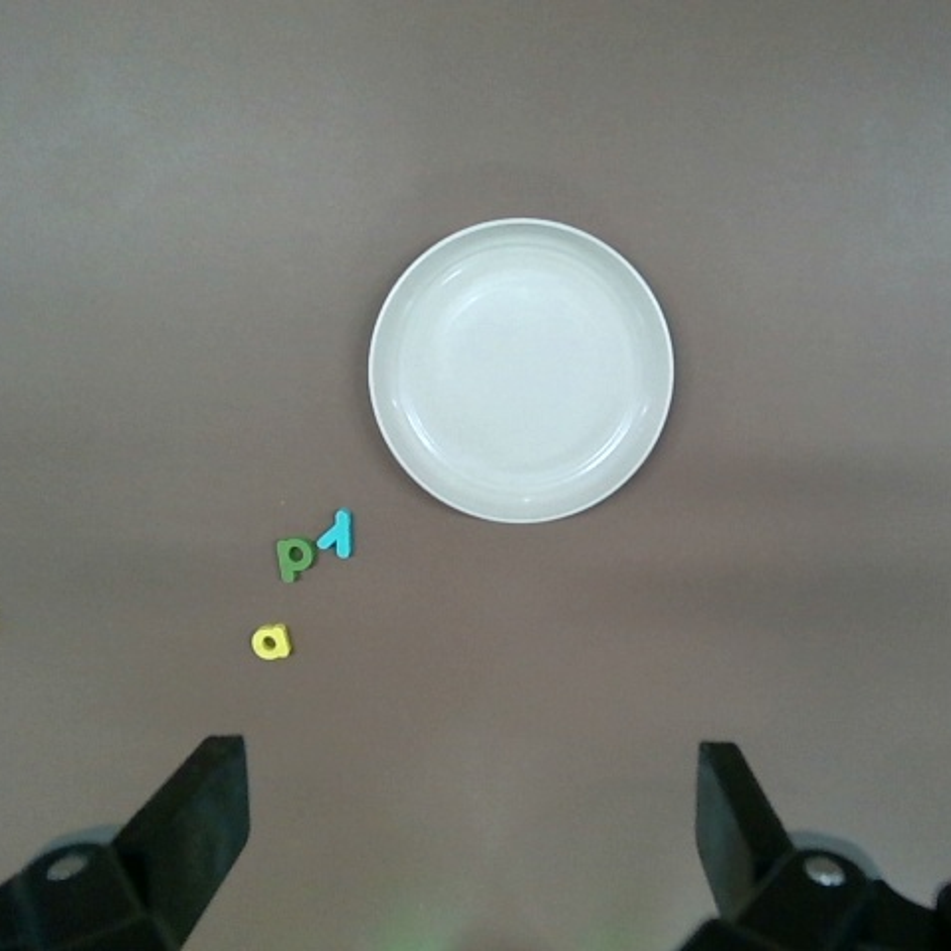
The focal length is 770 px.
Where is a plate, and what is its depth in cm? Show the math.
Pixel: (522, 357)
Endpoints: (521, 218), (521, 522)
Size in pixels = 522 − 218 = 304 px
Real size ≈ 19.8 cm
Depth = focal length × real size ÷ size in pixels = 770 × 19.8 ÷ 304 = 50.2 cm
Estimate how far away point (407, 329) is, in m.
0.50
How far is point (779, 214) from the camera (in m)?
0.50
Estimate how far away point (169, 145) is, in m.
0.48
